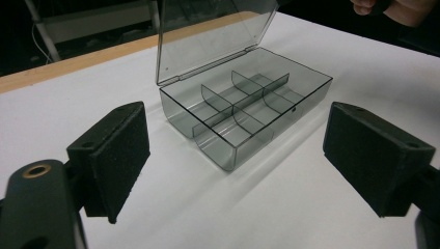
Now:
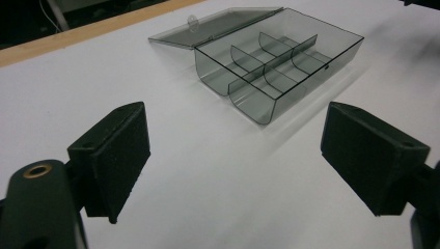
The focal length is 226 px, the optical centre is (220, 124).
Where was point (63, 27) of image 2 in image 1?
[54, 57]
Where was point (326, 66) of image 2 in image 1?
[293, 109]
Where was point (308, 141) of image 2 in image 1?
[276, 189]
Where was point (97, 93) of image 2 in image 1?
[56, 135]
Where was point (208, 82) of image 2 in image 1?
[175, 123]
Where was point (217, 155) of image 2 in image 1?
[175, 206]
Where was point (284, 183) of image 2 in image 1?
[246, 240]
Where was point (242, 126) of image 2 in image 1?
[206, 172]
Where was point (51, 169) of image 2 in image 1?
on the gripper
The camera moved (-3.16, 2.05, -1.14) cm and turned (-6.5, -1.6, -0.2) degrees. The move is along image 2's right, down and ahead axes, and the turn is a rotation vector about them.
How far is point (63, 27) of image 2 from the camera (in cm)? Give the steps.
Match in image 1: (54, 57)
Lens distortion: small
Without the rotation = (54, 57) rotated by (6.5, 1.6, 0.2) degrees = (57, 29)
Disparity in x = 57 − 63 = -6 px, too small to triangulate
Depth by eye ≈ 141.4 cm
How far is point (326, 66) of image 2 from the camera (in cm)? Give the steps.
Match in image 1: (293, 109)
Lens distortion: small
Without the rotation = (293, 109) rotated by (6.5, 1.6, 0.2) degrees = (301, 83)
Disparity in x = 301 − 326 = -25 px
Pixels from centre = 301 − 220 = 81 px
Depth = (focal length × move right − pixels from centre × move ahead) / disparity = (226 × (-3.16) − 81 × (-1.14)) / (-25) = (-714.16 − (-92.34)) / (-25) = -621.82 / (-25) = 24.9 cm
